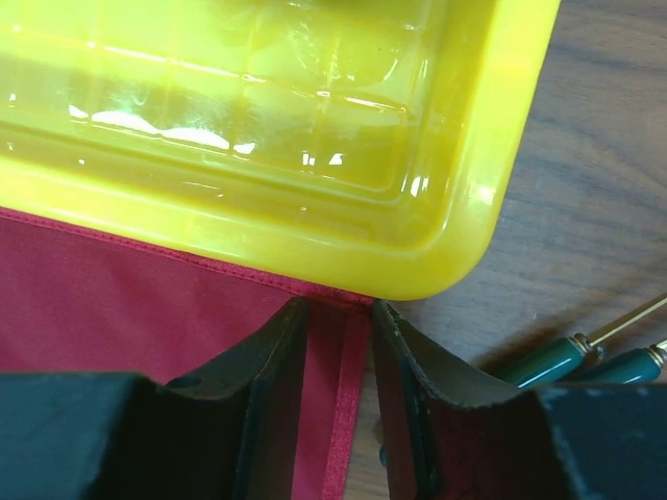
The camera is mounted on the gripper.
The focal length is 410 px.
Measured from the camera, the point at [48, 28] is one hundred forty millimetres away.
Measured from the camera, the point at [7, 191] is ninety-one millimetres away.
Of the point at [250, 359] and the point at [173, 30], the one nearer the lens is the point at [250, 359].
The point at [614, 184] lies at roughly one hundred thirty-eight millimetres from the camera.
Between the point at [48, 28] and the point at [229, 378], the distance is one hundred forty-five millimetres.
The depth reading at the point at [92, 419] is thirty-two millimetres.
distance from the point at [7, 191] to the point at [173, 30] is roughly seventy-nine millimetres
